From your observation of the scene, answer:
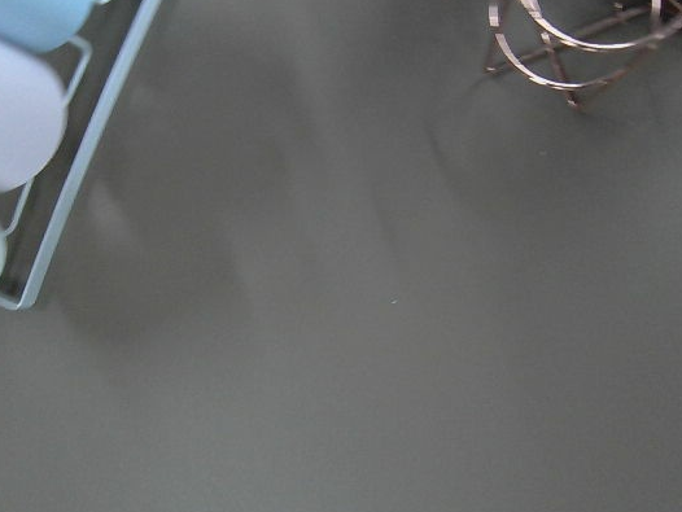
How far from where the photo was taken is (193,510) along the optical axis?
1.304 ft

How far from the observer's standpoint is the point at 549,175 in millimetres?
377

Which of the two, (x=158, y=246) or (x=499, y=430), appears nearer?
(x=499, y=430)

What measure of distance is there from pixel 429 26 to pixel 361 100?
0.065 meters

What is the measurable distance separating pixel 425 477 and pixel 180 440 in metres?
0.161

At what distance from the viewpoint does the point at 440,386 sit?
38.1 cm

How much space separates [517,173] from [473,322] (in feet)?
0.324

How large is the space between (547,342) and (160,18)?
329mm

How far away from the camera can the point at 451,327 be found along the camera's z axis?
381mm

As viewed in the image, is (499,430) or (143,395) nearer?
(499,430)

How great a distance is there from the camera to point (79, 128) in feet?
1.308

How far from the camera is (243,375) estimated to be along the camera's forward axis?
1.300ft

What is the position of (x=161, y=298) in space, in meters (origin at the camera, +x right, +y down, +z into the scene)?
(-0.119, 0.028, 0.404)

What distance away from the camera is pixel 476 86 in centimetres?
38.4

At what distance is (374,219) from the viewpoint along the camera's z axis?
1.276ft

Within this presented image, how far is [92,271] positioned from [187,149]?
0.340 feet

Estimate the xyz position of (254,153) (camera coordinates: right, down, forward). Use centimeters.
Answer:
(-5.7, -6.8, 40.0)

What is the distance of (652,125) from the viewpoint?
1.218 feet

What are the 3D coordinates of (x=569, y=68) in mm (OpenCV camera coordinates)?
(142, -116, 369)

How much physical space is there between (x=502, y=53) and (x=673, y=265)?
16.9 cm

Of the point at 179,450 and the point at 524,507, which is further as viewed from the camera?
the point at 179,450
